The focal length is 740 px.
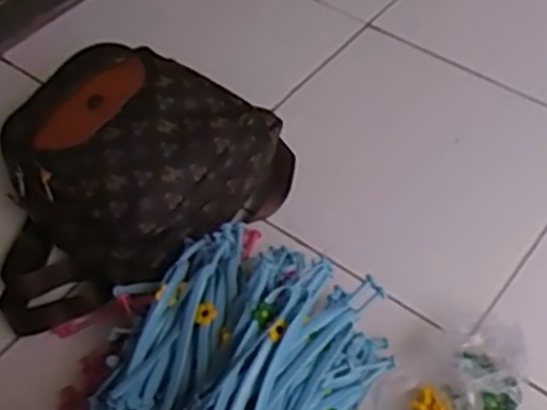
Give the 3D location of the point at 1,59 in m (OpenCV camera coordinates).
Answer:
(-0.384, -0.206, 1.057)

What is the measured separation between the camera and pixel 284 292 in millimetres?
662

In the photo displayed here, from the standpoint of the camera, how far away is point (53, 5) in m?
1.101

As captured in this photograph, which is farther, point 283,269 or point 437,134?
point 437,134

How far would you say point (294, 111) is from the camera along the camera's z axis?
1005mm

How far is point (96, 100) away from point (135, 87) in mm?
44

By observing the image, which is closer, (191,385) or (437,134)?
(191,385)

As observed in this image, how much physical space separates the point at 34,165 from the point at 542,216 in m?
0.597

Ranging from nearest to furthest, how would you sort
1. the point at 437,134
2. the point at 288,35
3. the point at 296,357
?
the point at 296,357 → the point at 437,134 → the point at 288,35

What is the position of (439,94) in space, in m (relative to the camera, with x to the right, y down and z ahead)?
(0.229, -0.153, 1.017)

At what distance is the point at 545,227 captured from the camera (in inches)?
34.72

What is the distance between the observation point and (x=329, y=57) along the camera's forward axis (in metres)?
1.071

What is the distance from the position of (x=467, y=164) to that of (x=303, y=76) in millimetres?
265

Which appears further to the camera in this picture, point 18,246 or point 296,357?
point 18,246

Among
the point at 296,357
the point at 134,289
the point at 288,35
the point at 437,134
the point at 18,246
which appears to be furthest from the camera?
the point at 288,35

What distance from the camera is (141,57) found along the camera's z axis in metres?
0.836

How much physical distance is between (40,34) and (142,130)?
0.392m

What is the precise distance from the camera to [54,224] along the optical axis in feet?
2.725

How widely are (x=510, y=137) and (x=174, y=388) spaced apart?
22.14 inches

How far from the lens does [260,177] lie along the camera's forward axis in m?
0.861

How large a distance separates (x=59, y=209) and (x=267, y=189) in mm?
239

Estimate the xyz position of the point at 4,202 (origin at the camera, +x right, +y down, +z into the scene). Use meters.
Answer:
(-0.322, -0.003, 0.892)

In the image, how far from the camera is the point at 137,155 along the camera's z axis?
2.544 ft
